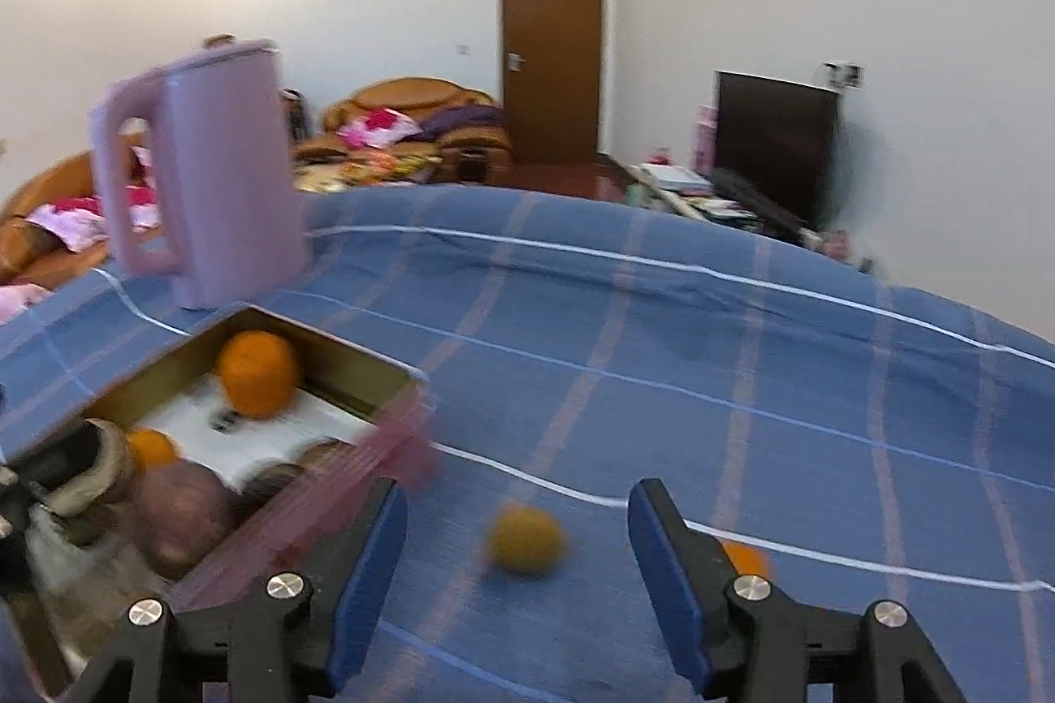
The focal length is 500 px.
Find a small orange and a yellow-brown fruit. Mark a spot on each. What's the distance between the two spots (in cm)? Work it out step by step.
Small orange: at (749, 560), depth: about 14.9 cm
Yellow-brown fruit: at (525, 540), depth: about 17.1 cm
Gap in the image plane: about 7.7 cm
Depth gap = 17.1 - 14.9 = 2.2 cm
Total distance = sqrt(gap in the image plane^2 + depth gap^2) = sqrt(7.7^2 + 2.2^2) = 8.0 cm
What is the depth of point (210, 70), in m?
0.272
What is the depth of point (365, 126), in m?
3.070
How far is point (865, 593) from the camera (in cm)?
15.3
